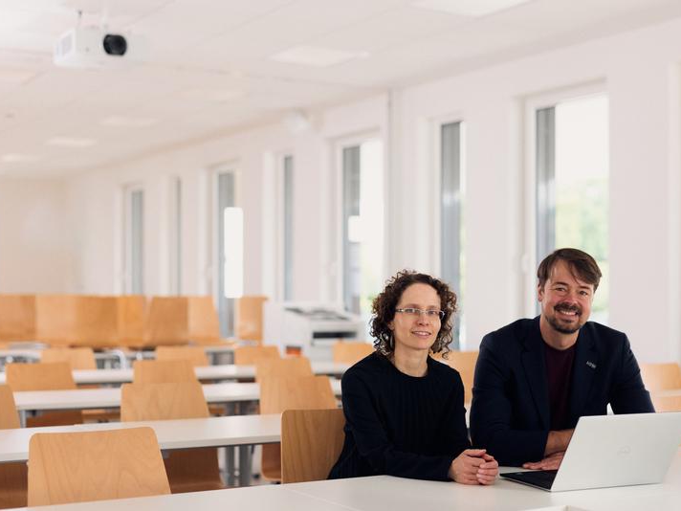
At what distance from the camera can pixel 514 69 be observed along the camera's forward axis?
868 cm

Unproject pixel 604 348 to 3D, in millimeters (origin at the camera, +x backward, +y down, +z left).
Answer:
(-3353, 295, -833)

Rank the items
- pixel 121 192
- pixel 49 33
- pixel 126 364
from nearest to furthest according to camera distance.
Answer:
pixel 49 33 < pixel 126 364 < pixel 121 192

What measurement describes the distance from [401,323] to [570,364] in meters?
0.57

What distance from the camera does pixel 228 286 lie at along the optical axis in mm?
13505

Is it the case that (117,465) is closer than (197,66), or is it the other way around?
(117,465)

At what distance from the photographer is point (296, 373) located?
20.5ft

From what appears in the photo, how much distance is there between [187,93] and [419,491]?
8.25 meters

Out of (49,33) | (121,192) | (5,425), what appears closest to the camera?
(5,425)

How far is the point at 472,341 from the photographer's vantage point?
9141 mm

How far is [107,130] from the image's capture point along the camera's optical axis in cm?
1301

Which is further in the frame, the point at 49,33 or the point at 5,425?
the point at 49,33

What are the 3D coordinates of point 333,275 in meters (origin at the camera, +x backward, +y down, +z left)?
(-11.24, 0.21, 0.08)

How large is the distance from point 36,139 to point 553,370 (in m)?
11.5

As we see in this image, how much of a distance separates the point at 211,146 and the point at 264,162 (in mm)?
1399

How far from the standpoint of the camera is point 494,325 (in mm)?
8972

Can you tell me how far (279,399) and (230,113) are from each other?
7.18 m

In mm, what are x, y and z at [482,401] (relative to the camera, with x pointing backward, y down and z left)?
(-3299, 455, -443)

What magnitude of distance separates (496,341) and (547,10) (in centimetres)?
445

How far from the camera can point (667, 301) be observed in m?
7.37

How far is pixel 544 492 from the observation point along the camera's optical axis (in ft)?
9.02

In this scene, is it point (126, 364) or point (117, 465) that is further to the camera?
point (126, 364)

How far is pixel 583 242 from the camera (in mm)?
8363
